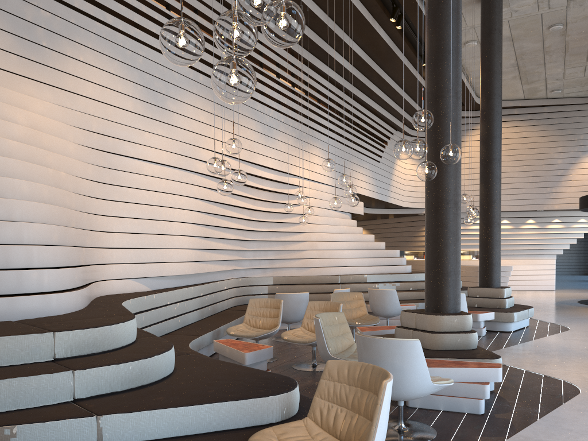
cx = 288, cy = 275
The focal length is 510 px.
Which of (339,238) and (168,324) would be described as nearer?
(168,324)

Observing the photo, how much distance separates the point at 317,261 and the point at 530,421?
6740mm

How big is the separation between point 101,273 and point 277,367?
2.29 m

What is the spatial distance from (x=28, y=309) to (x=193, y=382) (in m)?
1.38

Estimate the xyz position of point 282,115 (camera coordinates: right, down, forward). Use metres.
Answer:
(-0.11, -2.94, 9.28)

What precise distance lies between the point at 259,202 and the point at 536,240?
1230 cm

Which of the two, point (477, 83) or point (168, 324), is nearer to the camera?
point (168, 324)

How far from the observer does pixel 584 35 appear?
36.8 feet

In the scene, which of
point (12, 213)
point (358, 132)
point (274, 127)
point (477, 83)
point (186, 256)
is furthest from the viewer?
point (477, 83)

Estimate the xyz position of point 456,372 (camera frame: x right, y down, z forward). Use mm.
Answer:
(1443, 836, 4331)

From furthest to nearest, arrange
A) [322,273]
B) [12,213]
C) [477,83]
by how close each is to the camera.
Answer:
[477,83]
[322,273]
[12,213]

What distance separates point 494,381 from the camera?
4310mm

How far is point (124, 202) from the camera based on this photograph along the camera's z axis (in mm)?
6046

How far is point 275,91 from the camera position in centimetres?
926

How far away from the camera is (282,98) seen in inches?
366

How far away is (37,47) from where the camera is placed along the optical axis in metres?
4.93

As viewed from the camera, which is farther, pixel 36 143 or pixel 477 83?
pixel 477 83

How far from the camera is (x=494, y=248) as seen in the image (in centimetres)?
923

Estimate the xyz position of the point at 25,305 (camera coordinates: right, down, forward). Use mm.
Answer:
(-1843, 214, 3553)

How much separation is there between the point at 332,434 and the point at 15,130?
12.4 feet

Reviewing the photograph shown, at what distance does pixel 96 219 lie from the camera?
5460mm

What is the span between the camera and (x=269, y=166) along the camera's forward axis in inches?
350

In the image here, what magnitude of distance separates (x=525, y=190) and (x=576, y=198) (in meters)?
1.51
